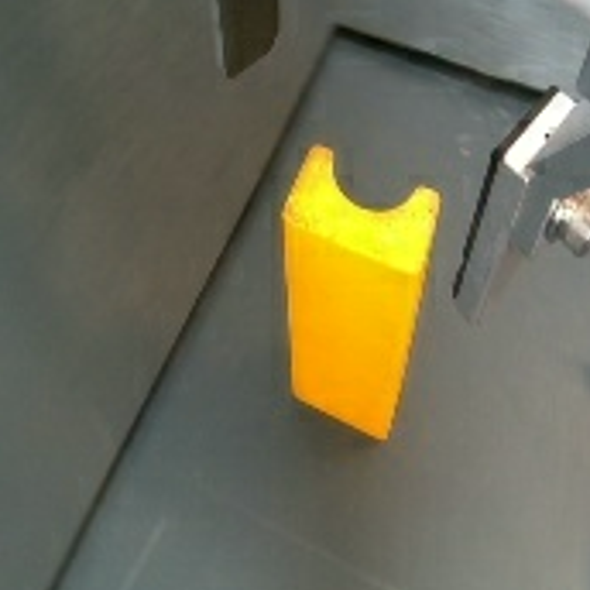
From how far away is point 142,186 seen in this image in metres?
0.260

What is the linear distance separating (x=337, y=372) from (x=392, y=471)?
0.047 metres

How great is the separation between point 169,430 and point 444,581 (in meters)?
0.131

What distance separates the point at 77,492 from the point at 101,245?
0.080m

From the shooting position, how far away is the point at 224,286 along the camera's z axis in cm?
28.9

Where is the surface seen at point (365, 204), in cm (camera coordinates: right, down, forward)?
(4.1, -4.0, 31.1)

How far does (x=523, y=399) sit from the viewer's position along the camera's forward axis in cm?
25.6

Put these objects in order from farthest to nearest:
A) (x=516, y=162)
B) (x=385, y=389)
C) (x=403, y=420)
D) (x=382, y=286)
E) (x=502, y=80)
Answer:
(x=502, y=80)
(x=403, y=420)
(x=385, y=389)
(x=382, y=286)
(x=516, y=162)

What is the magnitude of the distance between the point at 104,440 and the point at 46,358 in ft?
0.121

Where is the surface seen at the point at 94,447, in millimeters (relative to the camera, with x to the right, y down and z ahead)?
(-86, 49, 236)

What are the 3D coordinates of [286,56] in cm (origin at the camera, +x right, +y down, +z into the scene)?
(-0.5, -11.3, 33.3)

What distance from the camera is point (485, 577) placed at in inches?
8.79

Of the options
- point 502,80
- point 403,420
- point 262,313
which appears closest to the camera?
point 403,420

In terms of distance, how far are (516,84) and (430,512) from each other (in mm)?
220

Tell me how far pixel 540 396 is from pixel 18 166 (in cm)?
24.7

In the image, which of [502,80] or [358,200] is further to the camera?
[502,80]

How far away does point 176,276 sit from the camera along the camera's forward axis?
26.9 centimetres

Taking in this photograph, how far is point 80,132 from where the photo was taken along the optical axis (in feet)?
0.794

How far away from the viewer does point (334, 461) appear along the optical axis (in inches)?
9.71

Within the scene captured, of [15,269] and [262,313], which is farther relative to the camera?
[262,313]

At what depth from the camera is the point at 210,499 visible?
24.2 cm

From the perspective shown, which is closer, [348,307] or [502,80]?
[348,307]

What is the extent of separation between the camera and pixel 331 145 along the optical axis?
0.331m
